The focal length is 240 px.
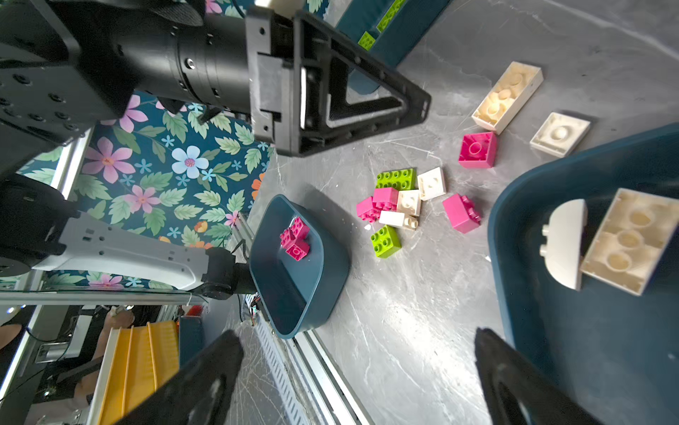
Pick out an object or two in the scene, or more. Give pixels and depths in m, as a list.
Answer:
- long cream brick (630, 241): 0.166 m

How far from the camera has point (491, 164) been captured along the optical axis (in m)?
0.259

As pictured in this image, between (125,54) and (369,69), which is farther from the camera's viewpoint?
(125,54)

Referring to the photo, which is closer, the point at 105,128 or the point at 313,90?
the point at 313,90

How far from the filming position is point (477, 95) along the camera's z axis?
0.299 m

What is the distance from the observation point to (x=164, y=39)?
0.482 feet

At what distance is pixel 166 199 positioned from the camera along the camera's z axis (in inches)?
27.32

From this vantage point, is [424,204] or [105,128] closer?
[424,204]

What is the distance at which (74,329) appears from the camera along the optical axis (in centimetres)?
72.3

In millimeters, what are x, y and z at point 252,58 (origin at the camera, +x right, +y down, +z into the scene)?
(-54, -72, 126)

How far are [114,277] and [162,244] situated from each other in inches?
18.29

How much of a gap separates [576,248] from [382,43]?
0.349 metres

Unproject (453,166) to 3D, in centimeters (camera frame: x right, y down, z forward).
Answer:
(12.5, -4.4, 29.9)

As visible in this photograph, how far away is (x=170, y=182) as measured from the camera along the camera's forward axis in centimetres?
68.7

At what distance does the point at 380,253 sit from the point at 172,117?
676 millimetres

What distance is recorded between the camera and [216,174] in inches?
29.40

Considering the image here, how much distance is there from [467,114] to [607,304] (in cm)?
22.2

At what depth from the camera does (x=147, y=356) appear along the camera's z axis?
2.081 feet
